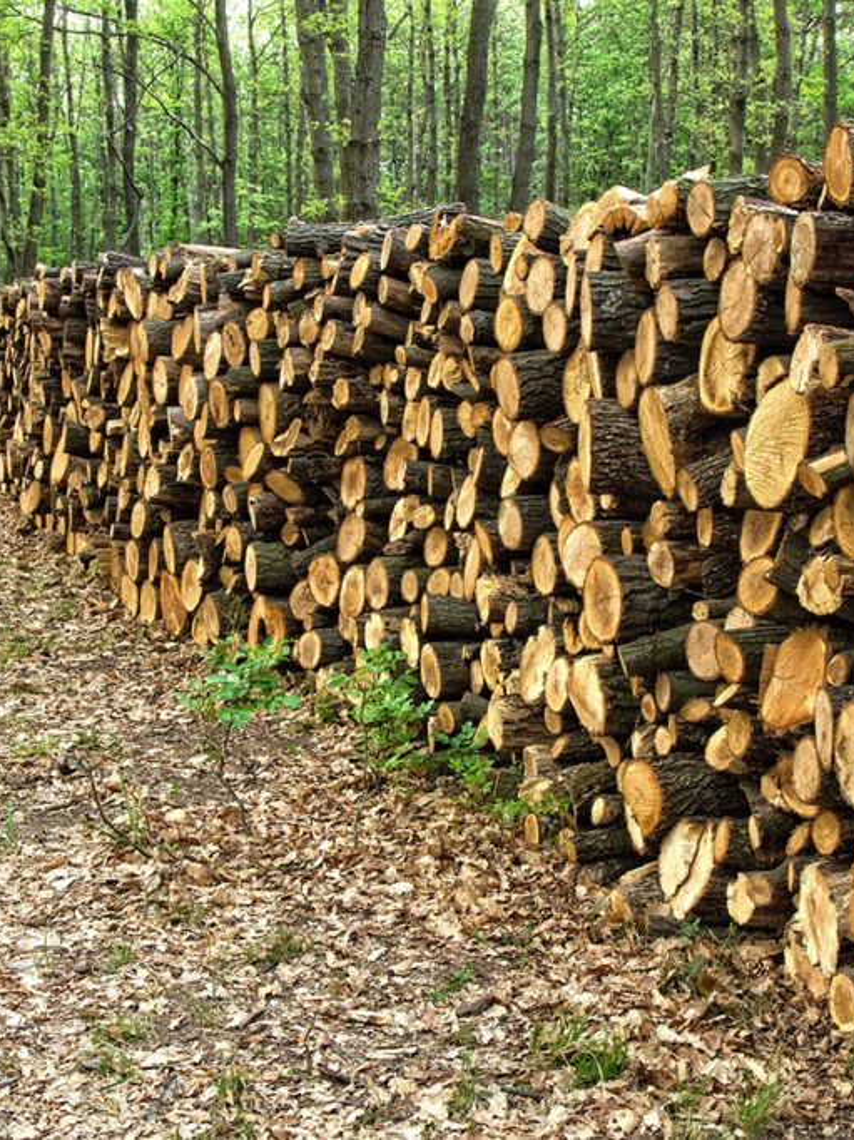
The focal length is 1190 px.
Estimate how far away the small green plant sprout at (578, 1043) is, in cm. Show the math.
Edge pixels: (531, 1026), (622, 1074)
Real size ≈ 33.7 cm
Size in pixels = √((622 − 531)² + (1074 − 1026)²) = 103 px
Depth = focal length × real size ÷ size in pixels = 1190 × 33.7 ÷ 103 = 389.3 cm
